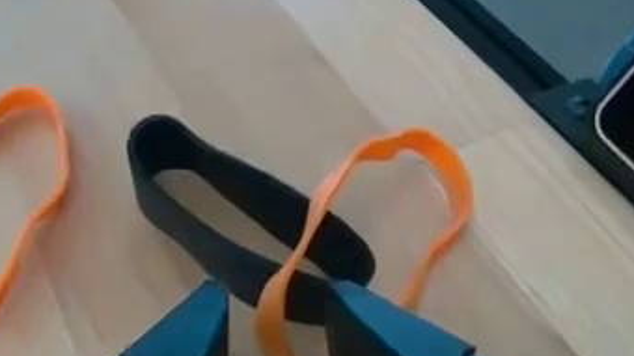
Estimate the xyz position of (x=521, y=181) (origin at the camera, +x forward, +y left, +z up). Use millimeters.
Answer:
(162, -51, -1)

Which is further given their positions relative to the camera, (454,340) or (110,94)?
(110,94)

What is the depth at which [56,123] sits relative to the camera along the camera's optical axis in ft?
0.472

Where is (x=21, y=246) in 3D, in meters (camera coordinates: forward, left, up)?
(0.122, 0.064, -0.015)

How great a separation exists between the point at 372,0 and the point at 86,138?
10.3 centimetres

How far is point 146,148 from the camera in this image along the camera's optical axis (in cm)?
12.7

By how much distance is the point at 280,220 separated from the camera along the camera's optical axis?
12.5cm

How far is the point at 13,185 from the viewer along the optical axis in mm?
134

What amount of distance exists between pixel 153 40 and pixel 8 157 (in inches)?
2.23

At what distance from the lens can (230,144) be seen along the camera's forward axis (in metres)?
0.153

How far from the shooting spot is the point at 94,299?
120 mm

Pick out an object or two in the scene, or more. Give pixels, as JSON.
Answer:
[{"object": "orange rubber band", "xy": [379, 189]}, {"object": "black band", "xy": [239, 217]}]

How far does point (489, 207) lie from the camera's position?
0.155 meters

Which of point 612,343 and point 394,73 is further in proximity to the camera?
point 394,73

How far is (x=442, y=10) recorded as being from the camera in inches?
8.04

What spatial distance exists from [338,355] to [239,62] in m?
0.099

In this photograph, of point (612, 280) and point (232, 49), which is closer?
point (612, 280)
